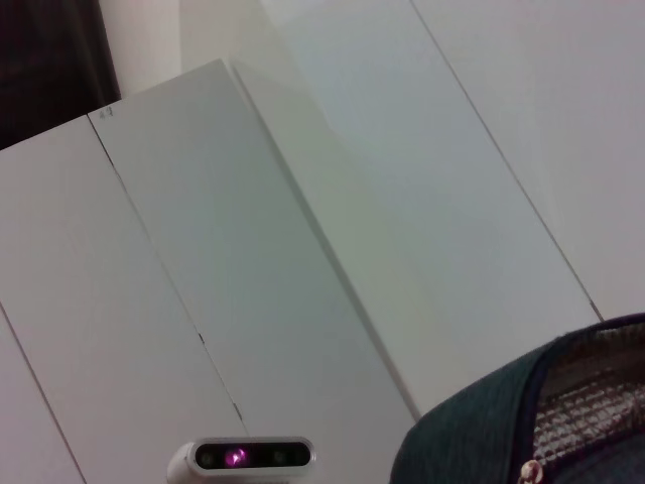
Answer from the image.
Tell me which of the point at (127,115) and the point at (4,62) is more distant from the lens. the point at (4,62)
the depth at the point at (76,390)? 1.24 metres
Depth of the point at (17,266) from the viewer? 1.25 metres
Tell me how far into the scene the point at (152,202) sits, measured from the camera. 1.32 metres
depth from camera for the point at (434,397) 1.20 metres
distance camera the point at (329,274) 1.35 metres
